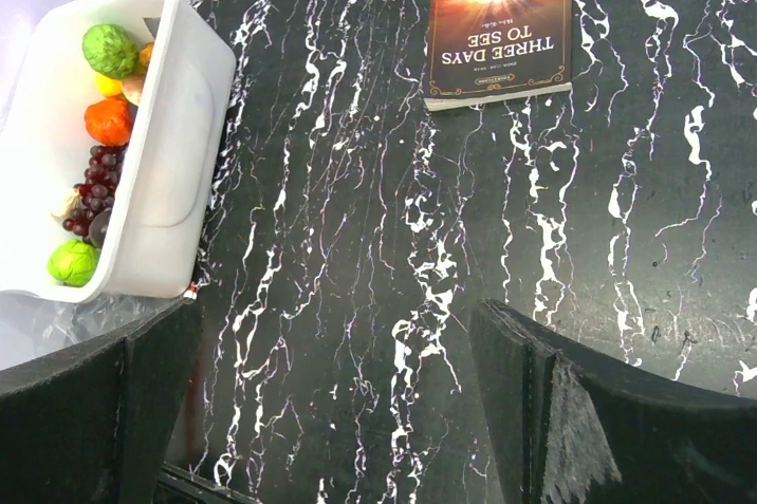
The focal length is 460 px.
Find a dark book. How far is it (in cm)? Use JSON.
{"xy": [497, 36], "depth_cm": 47.7}
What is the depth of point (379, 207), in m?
0.508
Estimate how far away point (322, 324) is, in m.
0.507
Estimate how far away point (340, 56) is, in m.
0.588
